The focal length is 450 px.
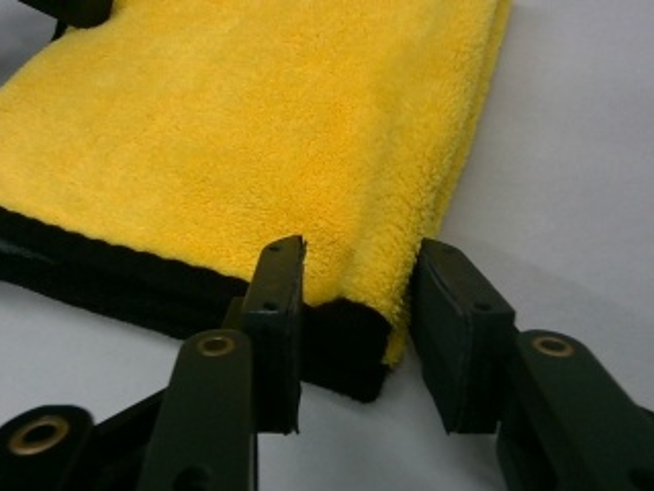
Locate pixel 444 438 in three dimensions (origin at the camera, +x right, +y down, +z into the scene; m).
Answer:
(0.026, 0.043, 0.100)

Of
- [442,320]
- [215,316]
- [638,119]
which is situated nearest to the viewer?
[442,320]

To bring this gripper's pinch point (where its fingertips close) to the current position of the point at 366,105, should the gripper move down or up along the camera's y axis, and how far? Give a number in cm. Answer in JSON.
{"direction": "up", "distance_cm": 4.4}

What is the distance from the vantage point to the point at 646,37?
0.448 ft

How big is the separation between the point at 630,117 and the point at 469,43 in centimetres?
5.1

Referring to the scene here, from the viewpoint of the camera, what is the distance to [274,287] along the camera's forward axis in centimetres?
7.7

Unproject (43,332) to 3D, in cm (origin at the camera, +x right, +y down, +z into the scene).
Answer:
(-9.3, 2.9, 14.4)

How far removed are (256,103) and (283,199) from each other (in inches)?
1.84

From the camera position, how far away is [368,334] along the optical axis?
0.088 meters

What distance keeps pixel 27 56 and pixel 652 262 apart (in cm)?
29.0

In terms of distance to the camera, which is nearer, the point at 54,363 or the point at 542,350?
the point at 542,350

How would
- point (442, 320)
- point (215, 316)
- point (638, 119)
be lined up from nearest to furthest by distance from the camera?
point (442, 320)
point (215, 316)
point (638, 119)

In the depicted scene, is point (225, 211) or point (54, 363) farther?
point (54, 363)

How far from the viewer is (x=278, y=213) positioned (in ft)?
0.345

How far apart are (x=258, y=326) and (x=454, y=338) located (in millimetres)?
32

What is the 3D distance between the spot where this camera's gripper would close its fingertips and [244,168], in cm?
4.1

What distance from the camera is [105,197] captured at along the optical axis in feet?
0.443

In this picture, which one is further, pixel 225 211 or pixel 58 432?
pixel 225 211

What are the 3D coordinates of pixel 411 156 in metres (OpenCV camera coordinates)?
(0.019, -0.020, 0.100)

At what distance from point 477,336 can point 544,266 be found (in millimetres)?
54

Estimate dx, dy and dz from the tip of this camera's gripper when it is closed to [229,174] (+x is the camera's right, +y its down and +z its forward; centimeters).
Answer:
(-3.4, -2.6, 0.8)

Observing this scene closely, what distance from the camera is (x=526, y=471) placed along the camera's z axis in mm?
65

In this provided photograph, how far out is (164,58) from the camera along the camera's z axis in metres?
0.171

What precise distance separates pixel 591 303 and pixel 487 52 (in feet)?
0.281

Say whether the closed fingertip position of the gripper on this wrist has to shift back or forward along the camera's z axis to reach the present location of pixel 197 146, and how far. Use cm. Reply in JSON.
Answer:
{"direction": "forward", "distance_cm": 2.2}

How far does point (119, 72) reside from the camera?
17.4 cm

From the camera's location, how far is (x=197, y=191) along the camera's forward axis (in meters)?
0.121
